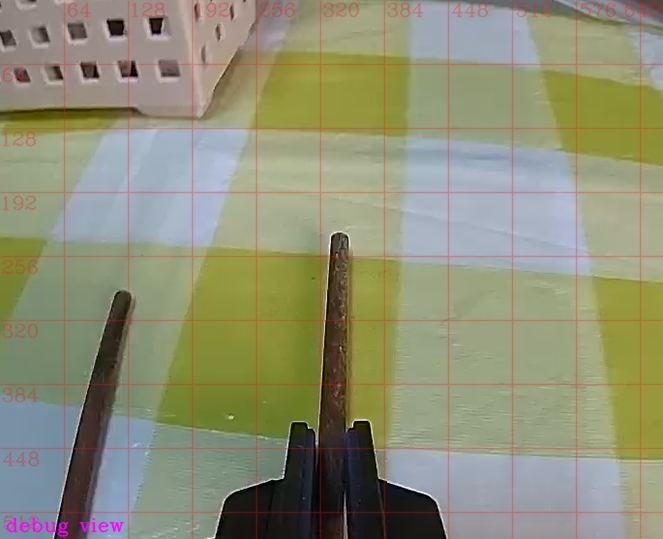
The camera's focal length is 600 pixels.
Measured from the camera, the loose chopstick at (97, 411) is 5.5 in away.
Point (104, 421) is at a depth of 5.5 in.
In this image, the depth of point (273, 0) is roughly 11.2 in.
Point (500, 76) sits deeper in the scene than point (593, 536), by 4.6 in.
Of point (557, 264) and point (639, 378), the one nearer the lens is point (639, 378).
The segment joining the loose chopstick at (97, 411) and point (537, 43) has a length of 9.4 in.
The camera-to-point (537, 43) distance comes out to 9.9 in.
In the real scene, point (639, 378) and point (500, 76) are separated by 5.6 in, point to point.
